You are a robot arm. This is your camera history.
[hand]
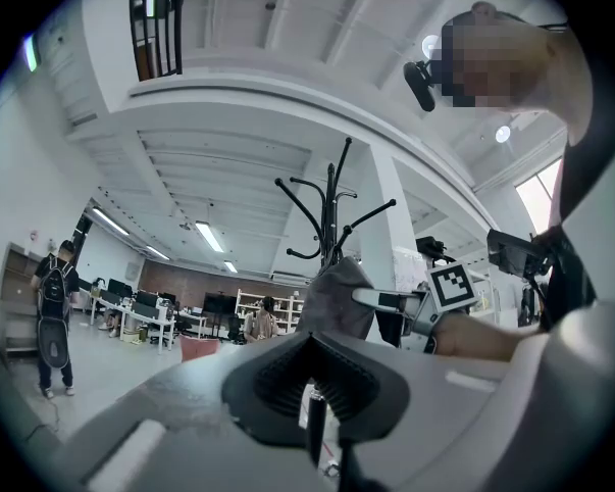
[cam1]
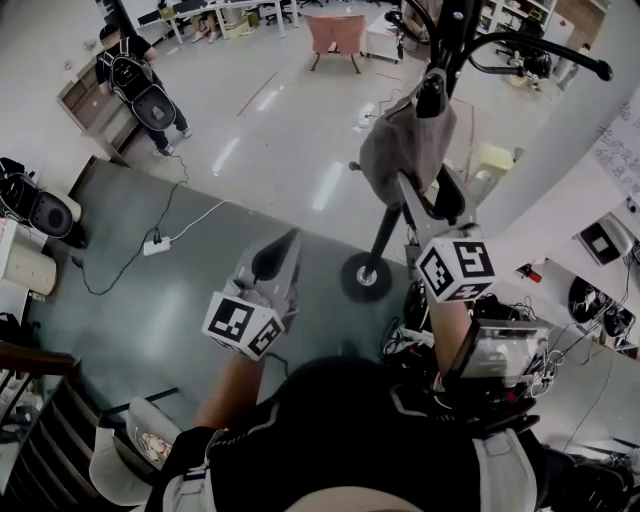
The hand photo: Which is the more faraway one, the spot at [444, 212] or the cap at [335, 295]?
spot at [444, 212]
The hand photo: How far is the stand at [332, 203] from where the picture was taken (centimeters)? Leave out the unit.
48.2
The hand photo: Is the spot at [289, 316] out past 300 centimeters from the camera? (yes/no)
Yes.
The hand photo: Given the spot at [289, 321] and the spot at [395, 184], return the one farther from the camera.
spot at [289, 321]
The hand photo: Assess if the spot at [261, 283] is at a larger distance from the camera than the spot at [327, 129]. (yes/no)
Yes.
